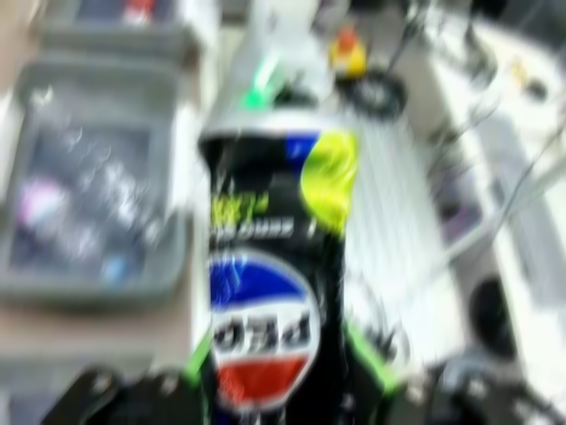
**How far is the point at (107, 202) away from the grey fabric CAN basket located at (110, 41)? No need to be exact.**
It comes to 23 centimeters.

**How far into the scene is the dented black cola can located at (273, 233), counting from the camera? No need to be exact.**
Its depth is about 12 centimeters.

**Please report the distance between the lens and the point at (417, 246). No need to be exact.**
Approximately 81 centimeters.

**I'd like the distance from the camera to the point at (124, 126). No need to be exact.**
Roughly 57 centimeters from the viewpoint.

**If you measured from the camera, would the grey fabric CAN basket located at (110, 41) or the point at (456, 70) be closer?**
The grey fabric CAN basket located at (110, 41) is closer to the camera.

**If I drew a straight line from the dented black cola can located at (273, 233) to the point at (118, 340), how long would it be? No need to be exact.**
My estimate is 40 centimeters.

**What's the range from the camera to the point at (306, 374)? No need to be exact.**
Maybe 12 centimeters.

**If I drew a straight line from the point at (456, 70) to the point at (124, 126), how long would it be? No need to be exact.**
Best guess: 77 centimeters.

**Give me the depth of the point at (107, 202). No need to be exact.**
Depth: 51 centimeters.

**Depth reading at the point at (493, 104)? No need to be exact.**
Roughly 93 centimeters.

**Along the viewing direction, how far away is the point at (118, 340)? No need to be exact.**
Close to 45 centimeters.

